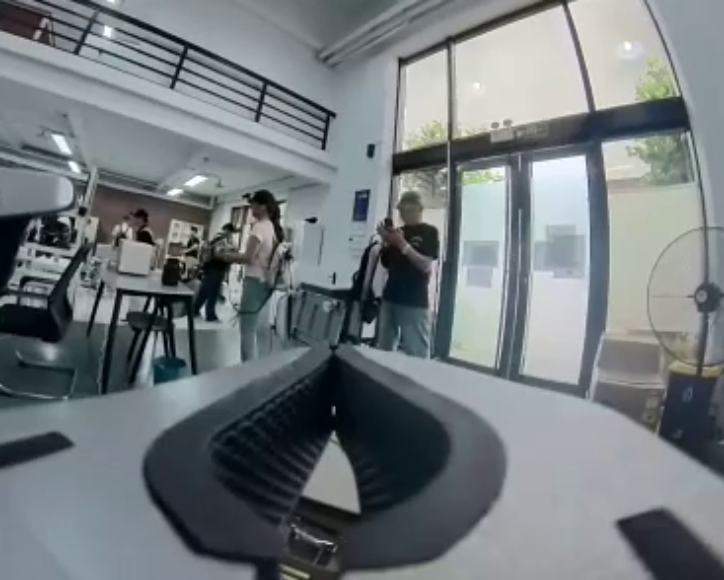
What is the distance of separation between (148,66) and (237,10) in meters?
1.81

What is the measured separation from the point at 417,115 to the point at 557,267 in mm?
2708

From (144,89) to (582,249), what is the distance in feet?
15.95

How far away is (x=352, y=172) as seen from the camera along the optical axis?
4.18 m

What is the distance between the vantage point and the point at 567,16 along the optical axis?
83.26 inches

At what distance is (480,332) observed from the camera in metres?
3.25

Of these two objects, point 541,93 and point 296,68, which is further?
point 296,68

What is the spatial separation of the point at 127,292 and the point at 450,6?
15.893ft

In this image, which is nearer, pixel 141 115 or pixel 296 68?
pixel 141 115

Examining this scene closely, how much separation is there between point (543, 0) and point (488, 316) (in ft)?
12.67

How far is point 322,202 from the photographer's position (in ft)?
15.30

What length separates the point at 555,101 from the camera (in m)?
2.47

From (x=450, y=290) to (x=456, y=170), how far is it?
1.44 metres

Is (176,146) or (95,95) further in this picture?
(176,146)

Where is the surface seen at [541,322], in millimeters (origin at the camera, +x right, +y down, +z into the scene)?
(1748, 392, 2822)

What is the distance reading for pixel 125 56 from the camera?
2.19 metres

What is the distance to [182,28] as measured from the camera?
99.57 inches

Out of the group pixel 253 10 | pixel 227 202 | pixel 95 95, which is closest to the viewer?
pixel 95 95

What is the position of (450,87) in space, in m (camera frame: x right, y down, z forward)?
(1.256, -2.571, 3.245)

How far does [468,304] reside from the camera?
3343 millimetres

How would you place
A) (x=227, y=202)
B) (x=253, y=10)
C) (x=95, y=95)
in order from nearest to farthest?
(x=95, y=95) → (x=253, y=10) → (x=227, y=202)

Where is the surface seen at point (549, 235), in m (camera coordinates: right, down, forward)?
(1.871, -0.441, 2.723)

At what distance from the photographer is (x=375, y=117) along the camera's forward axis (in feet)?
12.61
